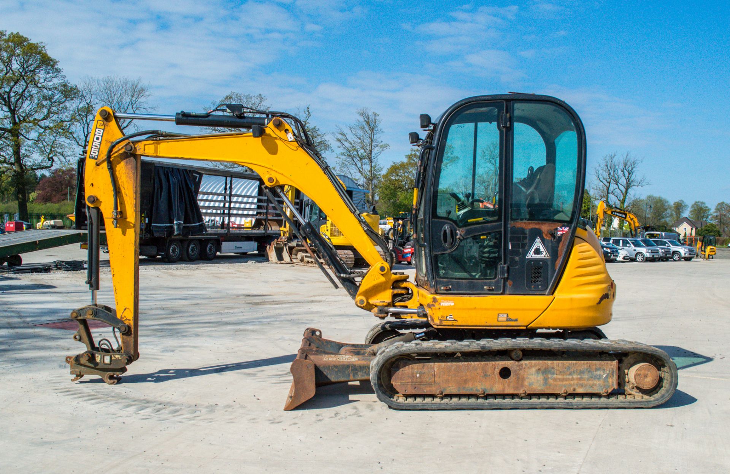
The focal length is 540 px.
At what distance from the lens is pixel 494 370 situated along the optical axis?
5246 millimetres

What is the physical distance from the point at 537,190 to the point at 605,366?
6.05ft

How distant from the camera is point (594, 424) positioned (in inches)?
194

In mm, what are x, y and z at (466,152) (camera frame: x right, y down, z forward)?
(1003, -832, 5336)

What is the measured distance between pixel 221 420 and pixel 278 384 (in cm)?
114

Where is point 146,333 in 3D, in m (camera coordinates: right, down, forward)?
(-3.44, 1.52, 8.50)

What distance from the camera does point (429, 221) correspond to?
17.6ft

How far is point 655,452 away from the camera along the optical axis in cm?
439

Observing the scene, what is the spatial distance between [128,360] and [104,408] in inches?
28.0

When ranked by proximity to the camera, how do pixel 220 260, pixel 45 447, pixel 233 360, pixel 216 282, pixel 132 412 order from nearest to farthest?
pixel 45 447
pixel 132 412
pixel 233 360
pixel 216 282
pixel 220 260

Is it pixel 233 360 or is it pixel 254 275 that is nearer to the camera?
pixel 233 360

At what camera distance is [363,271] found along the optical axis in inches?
266

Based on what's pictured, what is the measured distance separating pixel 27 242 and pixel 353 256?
9996mm

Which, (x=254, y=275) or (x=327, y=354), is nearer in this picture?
(x=327, y=354)

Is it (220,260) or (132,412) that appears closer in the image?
(132,412)

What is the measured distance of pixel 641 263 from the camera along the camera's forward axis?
3155cm

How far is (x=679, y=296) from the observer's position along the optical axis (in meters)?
14.8

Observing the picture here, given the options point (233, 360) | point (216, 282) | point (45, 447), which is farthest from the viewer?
point (216, 282)

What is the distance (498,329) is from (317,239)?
7.22 feet

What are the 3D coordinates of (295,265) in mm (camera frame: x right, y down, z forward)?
(-2710, 1135, 21250)

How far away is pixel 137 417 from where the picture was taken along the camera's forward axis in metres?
4.96

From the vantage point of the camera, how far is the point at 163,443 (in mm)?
4438

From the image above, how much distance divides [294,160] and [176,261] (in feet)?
54.2
